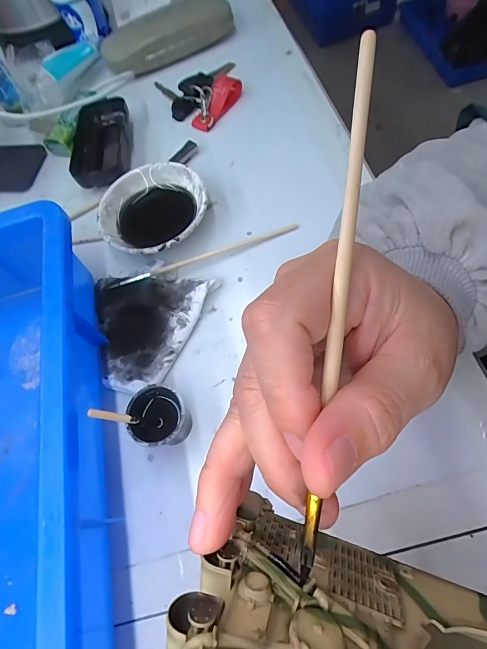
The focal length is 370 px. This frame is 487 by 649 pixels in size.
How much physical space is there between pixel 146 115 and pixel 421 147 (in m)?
0.29

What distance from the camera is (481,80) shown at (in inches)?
59.84

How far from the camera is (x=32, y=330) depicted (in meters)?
0.30

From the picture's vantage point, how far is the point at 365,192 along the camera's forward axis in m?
0.23

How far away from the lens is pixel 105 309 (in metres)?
0.29

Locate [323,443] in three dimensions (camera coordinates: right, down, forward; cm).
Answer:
(1.9, 2.9, 9.0)

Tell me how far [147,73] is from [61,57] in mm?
91

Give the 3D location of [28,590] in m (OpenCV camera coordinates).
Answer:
(-0.128, 0.159, 0.223)

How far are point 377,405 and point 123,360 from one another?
0.696ft

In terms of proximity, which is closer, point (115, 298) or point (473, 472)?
point (473, 472)

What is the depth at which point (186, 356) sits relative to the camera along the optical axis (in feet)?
0.92

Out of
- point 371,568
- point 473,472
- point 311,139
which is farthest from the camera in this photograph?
point 311,139

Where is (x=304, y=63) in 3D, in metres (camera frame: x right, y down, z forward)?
(0.064, -0.274, 0.391)

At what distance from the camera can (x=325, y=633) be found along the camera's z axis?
0.10m

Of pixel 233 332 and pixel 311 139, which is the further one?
pixel 311 139

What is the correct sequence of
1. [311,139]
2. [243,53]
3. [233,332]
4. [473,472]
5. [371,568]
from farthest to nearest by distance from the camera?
1. [243,53]
2. [311,139]
3. [233,332]
4. [473,472]
5. [371,568]

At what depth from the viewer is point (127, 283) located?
0.30 m

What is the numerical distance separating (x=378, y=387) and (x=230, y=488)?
0.184 ft

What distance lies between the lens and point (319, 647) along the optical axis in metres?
0.09

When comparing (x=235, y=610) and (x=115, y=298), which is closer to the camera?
(x=235, y=610)

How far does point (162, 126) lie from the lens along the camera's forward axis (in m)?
0.40

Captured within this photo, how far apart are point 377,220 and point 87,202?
286 mm

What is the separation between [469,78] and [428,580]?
76.89 inches
